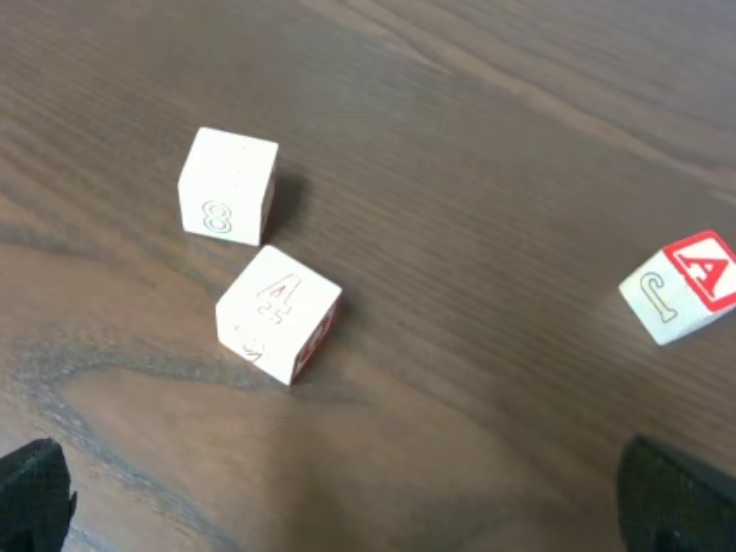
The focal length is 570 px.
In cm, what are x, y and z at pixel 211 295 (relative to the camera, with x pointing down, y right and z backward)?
(0.7, -5.8, -20.6)

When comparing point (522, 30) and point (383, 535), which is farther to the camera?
point (522, 30)

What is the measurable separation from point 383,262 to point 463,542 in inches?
4.11

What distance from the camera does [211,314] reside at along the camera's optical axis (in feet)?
0.66

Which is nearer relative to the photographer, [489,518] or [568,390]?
[489,518]

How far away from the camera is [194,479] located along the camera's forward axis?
174 millimetres

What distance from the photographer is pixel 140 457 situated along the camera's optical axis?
0.570ft

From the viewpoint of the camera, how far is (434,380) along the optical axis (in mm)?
206

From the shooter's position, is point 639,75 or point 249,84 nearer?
point 249,84

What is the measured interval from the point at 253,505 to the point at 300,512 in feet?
0.05

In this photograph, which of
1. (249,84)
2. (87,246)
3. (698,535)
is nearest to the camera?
(698,535)

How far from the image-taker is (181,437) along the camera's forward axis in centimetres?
17.9

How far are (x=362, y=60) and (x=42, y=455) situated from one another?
249mm

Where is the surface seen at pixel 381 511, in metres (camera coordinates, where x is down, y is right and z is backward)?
(0.075, 0.004, -0.180)

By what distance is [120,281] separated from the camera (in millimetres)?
202

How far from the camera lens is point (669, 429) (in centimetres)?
21.5

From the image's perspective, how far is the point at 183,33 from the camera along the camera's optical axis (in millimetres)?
272

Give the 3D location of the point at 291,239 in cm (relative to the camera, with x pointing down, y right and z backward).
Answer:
(-1.5, -3.1, -22.5)

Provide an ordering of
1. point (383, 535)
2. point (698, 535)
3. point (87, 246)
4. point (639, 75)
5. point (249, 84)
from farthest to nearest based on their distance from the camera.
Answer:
1. point (639, 75)
2. point (249, 84)
3. point (87, 246)
4. point (383, 535)
5. point (698, 535)

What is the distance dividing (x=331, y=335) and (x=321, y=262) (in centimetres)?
3.1

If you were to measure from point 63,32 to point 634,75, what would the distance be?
0.30 meters

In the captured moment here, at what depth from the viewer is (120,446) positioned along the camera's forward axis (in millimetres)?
174

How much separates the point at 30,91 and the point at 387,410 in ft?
0.67
